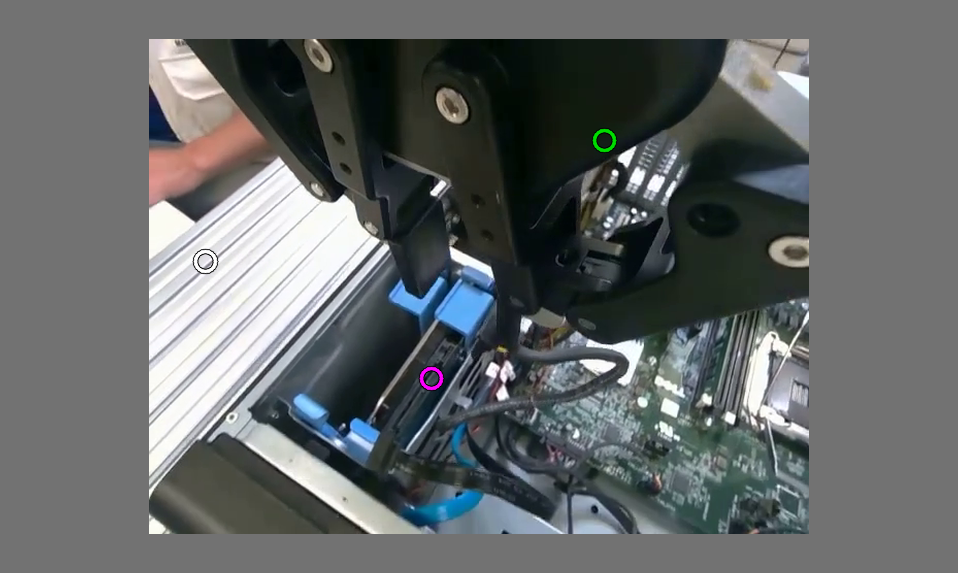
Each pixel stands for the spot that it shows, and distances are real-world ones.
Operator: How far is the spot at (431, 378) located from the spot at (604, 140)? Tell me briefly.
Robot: They're about 16.0 cm apart.
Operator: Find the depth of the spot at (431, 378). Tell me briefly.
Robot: 20.3 cm, roughly.
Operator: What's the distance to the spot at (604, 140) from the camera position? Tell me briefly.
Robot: I'd estimate 6.6 cm.
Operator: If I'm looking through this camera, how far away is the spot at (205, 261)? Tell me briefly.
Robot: 40.3 cm, roughly.
